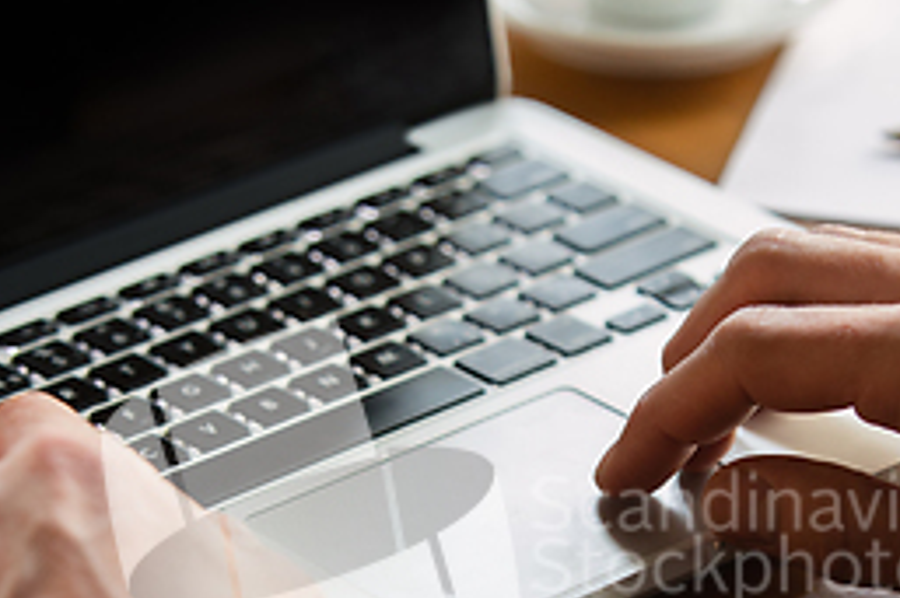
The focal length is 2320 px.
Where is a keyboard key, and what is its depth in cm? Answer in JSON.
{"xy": [320, 435], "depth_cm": 55.3}
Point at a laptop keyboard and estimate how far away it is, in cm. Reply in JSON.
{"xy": [292, 337], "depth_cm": 59.0}
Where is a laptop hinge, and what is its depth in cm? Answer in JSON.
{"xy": [29, 274], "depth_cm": 61.3}
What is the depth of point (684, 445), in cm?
52.2
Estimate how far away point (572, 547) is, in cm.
51.4
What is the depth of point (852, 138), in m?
0.719
